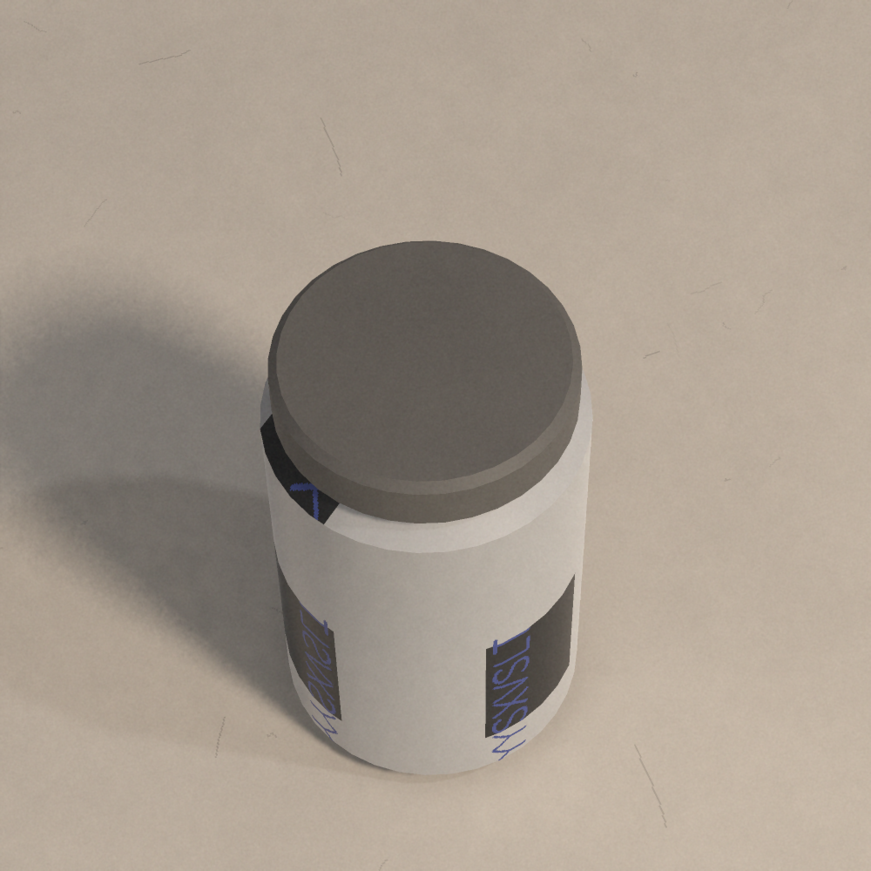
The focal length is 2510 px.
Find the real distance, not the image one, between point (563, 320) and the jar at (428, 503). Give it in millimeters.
52 mm

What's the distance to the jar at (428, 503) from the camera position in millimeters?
522 mm

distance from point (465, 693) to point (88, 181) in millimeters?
228 mm

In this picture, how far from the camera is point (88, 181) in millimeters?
734 mm

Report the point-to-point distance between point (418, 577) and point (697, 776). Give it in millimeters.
120 mm

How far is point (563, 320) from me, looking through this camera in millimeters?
541 mm

